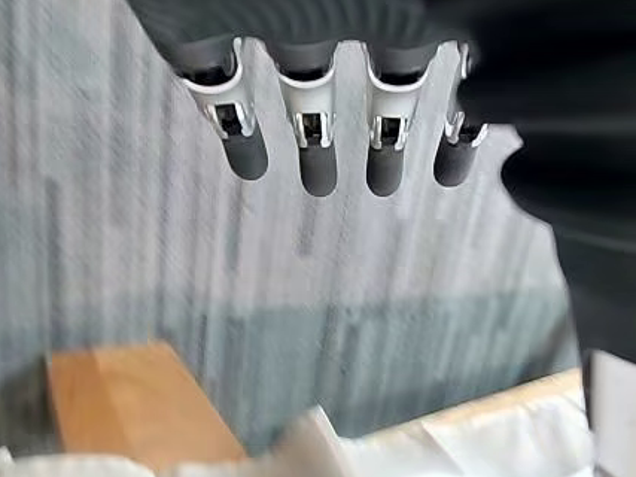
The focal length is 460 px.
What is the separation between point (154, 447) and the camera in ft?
1.471

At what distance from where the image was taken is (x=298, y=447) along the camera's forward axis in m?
0.419

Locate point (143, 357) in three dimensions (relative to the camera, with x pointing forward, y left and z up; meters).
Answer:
(0.609, 0.225, -0.154)

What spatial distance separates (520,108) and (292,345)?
2.405ft

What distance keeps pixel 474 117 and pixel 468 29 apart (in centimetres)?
1.3

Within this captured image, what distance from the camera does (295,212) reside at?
696 mm

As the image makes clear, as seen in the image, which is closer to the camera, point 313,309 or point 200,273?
point 200,273

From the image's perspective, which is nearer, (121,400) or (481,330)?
(121,400)

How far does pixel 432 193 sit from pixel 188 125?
17.21 inches

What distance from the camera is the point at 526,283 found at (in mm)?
1058

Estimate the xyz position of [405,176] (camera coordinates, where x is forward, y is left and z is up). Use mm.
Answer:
(784, -150, 105)

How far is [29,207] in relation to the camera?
0.534 metres

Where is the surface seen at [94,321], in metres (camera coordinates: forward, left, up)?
(0.600, 0.281, -0.105)

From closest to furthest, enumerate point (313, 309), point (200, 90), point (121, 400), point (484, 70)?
point (484, 70) → point (200, 90) → point (121, 400) → point (313, 309)

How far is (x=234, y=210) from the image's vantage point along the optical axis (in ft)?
2.125

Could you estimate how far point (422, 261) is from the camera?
0.860 metres

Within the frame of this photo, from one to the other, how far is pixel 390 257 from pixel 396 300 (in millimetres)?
95

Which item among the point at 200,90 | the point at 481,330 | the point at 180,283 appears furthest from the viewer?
the point at 481,330

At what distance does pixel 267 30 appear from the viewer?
0.274 feet

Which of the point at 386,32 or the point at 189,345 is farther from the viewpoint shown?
the point at 189,345

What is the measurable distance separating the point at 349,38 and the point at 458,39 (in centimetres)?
2.0

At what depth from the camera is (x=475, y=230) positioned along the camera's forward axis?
0.910 meters

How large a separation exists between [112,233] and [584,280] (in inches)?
23.08
